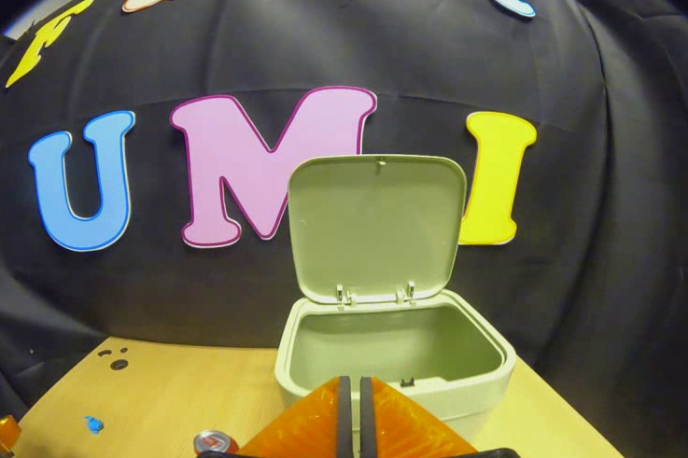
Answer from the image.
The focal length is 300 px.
The physical width of the bin lid at pixel [374, 201] comes out to 20 cm.
